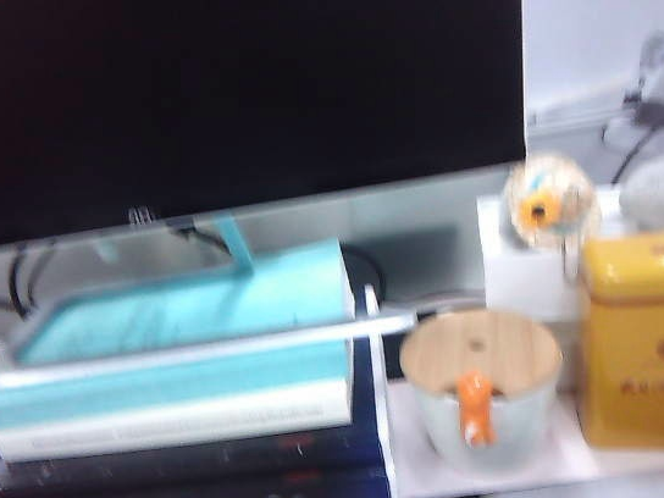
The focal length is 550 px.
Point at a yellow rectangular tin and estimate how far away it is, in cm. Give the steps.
Location: (657, 338)
Edges: (653, 232), (653, 449)
Size in the image = 449 − 232 = 217 px
Physical size ≈ 14.5 cm
Distance from the camera = focal length × physical size / size in the image = 550 × 14.5 / 217 = 36.8 cm
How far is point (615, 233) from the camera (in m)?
0.386
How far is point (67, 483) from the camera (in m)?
0.376
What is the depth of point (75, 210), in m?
0.386
